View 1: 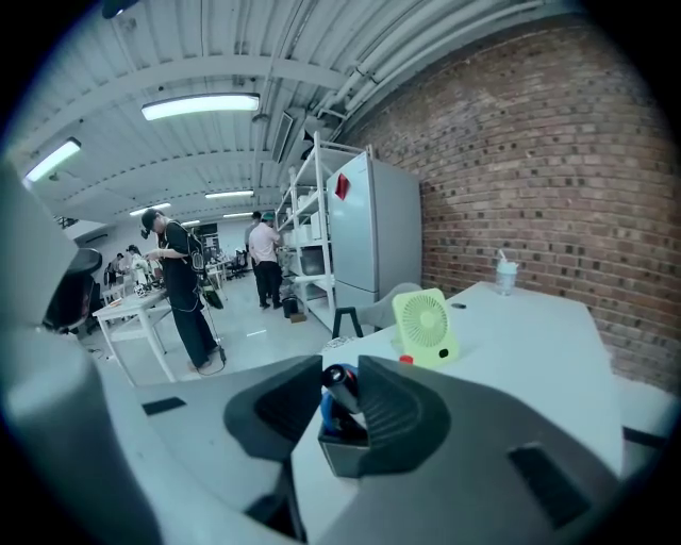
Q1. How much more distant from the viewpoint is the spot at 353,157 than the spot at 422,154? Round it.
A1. 1 ft

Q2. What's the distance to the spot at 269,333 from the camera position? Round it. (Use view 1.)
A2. 6 ft

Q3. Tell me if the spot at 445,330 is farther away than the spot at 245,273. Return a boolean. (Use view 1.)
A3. False

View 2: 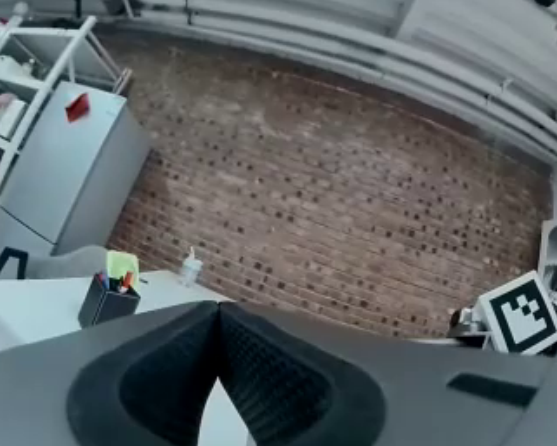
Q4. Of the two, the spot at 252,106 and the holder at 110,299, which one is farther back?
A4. The spot at 252,106

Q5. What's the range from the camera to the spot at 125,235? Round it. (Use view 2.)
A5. 5 ft

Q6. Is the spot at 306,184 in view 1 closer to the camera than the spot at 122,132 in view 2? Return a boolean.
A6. False

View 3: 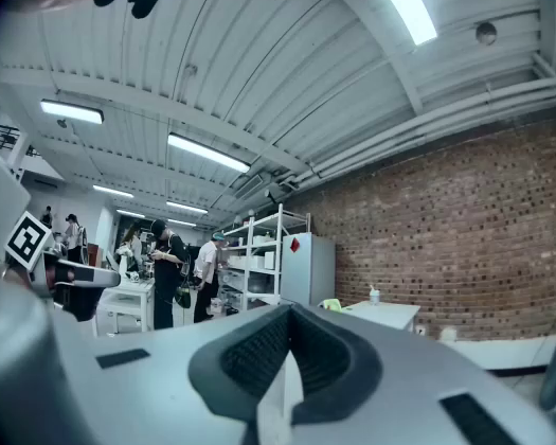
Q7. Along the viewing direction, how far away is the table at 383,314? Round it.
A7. 3 ft

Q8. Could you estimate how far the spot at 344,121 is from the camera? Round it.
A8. 6 ft

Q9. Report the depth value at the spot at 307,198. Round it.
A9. 10 ft

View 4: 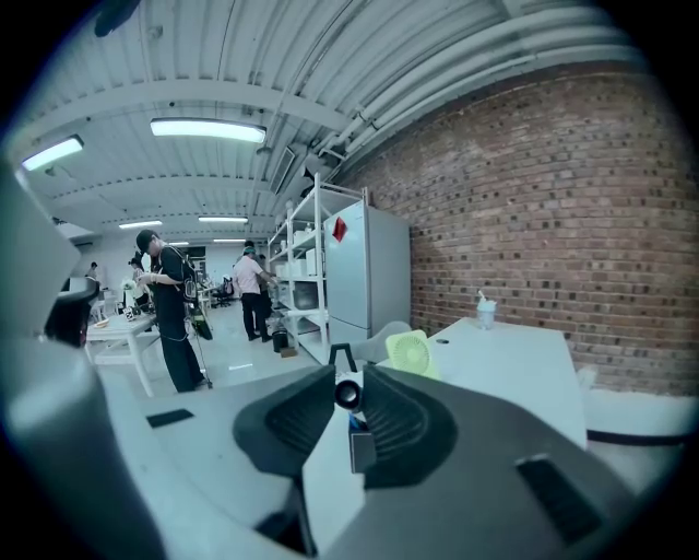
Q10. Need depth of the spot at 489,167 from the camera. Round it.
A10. 3 ft

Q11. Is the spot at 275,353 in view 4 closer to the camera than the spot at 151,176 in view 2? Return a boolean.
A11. False

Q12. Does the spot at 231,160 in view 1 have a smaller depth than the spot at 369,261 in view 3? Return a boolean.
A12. False

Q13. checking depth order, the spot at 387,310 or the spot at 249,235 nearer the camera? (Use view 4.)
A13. The spot at 387,310

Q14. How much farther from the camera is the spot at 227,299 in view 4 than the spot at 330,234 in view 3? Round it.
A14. 9 ft

